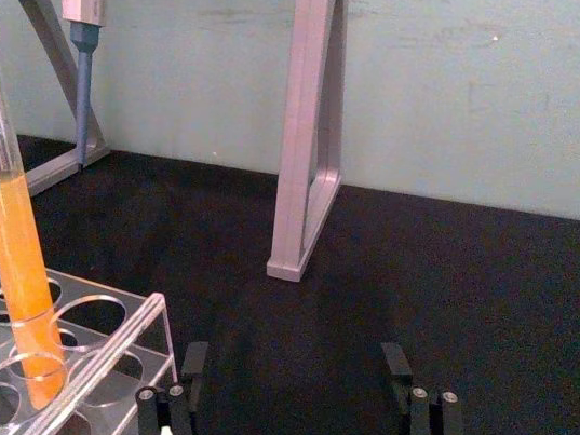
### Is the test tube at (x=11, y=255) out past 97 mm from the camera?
Yes.

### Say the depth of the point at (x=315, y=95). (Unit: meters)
Approximately 0.271 m.

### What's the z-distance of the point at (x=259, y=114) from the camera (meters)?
Looks like 0.450 m.

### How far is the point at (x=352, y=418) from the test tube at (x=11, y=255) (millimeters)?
Just about 180 mm.

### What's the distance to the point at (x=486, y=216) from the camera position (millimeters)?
Approximately 405 mm.

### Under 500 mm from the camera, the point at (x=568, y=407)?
Yes.

